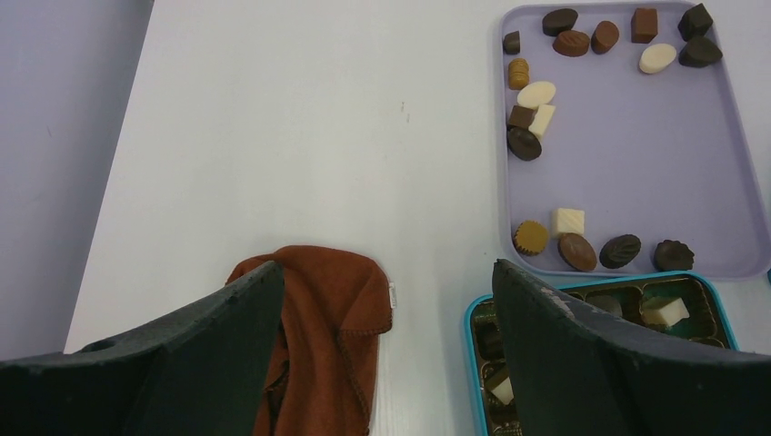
Prompt: The reddish-brown cloth at pixel (335, 312) sideways from the fingers: how far in centimeters? Just the number. Use signs: + is left.
Response: 4.7

Prompt: Straight-line distance, gripper fingertips to the purple tray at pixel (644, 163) in centimeters? Just the number.
Response: 33.9

Prompt: Suppose you drive the end effector forward by 4 centimetres. Would you still come up short of the reddish-brown cloth at pixel (335, 312)? True or false?
Response: true

